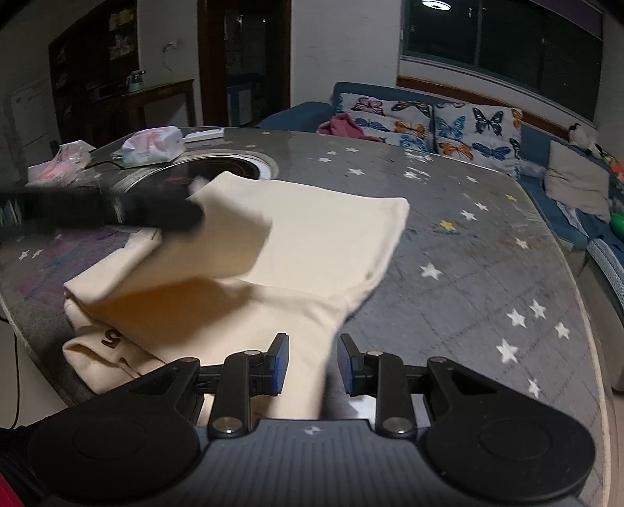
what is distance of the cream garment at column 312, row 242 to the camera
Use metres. 0.29 m
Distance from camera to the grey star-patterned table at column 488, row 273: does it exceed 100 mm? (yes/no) Yes
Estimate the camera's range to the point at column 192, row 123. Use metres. 2.26 m
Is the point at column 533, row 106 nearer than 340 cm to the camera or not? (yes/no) Yes
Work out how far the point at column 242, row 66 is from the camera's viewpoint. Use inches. 125 in
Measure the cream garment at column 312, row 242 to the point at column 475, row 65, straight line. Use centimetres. 272 cm
